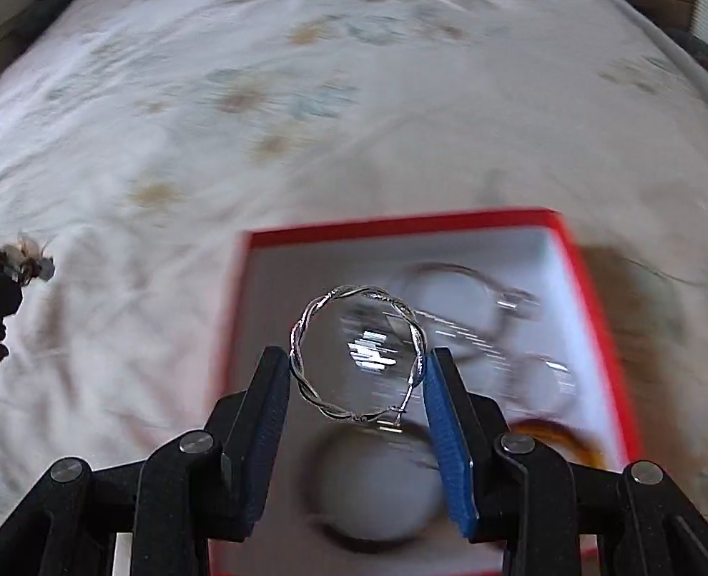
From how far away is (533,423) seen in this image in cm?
21.4

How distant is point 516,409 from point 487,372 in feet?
0.093

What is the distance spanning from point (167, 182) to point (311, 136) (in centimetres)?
14.1

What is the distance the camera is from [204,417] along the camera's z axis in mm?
241

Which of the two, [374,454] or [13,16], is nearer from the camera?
[374,454]

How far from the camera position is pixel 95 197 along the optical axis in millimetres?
386

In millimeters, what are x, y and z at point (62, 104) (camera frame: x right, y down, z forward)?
(-467, -279, 546)

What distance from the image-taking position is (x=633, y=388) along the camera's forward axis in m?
0.215

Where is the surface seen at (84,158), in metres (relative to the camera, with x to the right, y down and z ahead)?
(-0.318, -0.145, 0.433)

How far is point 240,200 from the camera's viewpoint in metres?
0.346

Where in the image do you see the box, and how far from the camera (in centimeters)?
(536, 325), 25.5 centimeters

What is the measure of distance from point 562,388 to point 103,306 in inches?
13.02

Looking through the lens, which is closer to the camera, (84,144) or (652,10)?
(84,144)

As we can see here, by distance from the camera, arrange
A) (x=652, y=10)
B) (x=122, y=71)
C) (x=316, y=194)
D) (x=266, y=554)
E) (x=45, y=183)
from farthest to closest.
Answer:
(x=652, y=10) > (x=122, y=71) > (x=45, y=183) > (x=316, y=194) > (x=266, y=554)

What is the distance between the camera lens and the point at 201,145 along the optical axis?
0.401 metres

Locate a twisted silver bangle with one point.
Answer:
(357, 351)

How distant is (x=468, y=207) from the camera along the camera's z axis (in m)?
0.312

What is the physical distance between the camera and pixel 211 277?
0.309 meters

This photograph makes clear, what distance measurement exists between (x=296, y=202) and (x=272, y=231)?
0.069 metres
